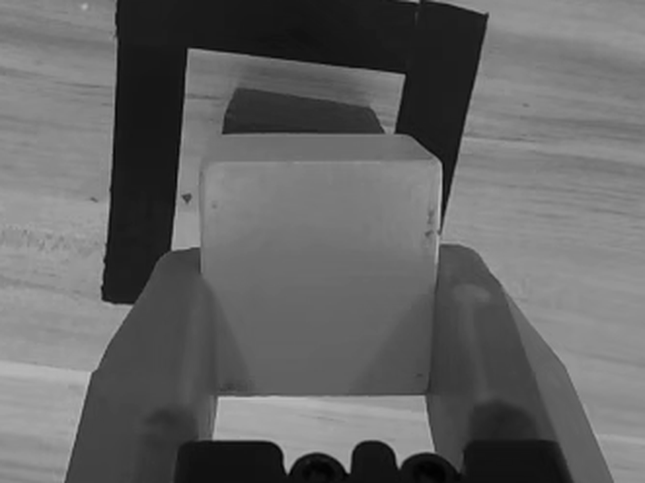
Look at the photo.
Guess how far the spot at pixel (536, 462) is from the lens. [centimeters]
8.1
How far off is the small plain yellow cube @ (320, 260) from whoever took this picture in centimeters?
13.0
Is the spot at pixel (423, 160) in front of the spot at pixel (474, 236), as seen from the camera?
yes
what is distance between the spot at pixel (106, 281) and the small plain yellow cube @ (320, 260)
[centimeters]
12.9
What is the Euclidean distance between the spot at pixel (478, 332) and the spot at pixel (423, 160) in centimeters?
3.0
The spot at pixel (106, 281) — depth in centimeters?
23.9
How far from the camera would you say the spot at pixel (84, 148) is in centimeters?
22.4
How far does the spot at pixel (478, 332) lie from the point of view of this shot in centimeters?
11.6
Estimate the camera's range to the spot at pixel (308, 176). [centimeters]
12.6
